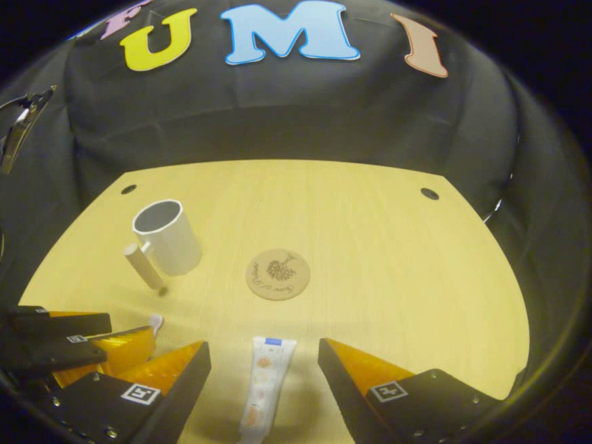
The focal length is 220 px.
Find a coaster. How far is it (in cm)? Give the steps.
Location: (279, 271)
Edges: (245, 274), (309, 274)
Size in the image = 309 - 245 = 64 px
Physical size ≈ 9.1 cm
Depth = focal length × physical size / size in the image = 220 × 9.1 / 64 = 31.3 cm
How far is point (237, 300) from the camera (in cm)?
27.5
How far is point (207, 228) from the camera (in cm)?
38.6
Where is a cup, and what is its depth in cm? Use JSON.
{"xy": [174, 249], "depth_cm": 26.8}
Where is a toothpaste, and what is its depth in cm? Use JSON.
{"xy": [273, 350], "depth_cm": 19.7}
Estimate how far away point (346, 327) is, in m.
0.237
